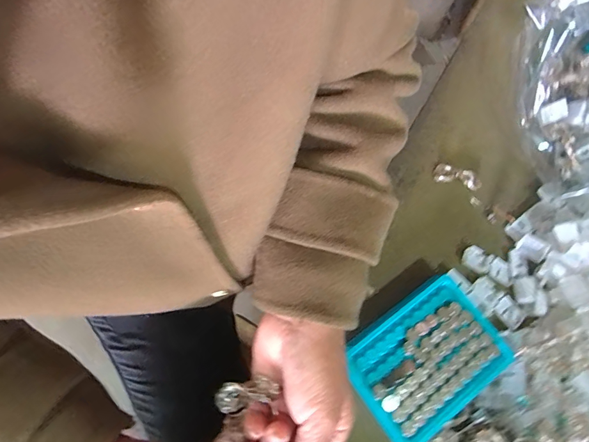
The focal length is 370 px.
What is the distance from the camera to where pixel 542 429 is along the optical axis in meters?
0.303

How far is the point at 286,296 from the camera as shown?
0.244 m

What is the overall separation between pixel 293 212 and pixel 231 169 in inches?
2.41

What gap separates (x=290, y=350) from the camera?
0.238 meters

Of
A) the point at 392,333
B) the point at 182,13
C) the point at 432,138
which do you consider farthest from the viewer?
the point at 432,138

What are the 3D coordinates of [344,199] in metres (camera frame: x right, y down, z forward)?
(0.035, -0.015, 0.258)

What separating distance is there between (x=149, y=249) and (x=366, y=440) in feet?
0.852

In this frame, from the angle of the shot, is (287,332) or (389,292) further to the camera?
(389,292)

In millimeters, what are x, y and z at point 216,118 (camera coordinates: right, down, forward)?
(-41, -54, 193)

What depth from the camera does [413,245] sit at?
39.6 centimetres

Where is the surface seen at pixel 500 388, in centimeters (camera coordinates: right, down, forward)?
(18.8, 15.4, 33.9)

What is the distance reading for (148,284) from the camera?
0.227 meters

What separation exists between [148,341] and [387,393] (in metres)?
0.254

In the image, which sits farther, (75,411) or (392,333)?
(392,333)

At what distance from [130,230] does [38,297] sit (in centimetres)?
5.6

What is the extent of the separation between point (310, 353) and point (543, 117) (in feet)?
1.254

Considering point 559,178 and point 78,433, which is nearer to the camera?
point 78,433

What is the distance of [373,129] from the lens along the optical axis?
265 mm

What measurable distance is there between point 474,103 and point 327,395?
0.378m

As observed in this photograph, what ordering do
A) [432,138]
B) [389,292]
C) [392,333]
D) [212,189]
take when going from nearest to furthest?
[212,189]
[392,333]
[389,292]
[432,138]

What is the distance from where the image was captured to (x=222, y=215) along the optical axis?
237 mm

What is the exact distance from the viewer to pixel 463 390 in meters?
0.321

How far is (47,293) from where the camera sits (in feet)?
0.634
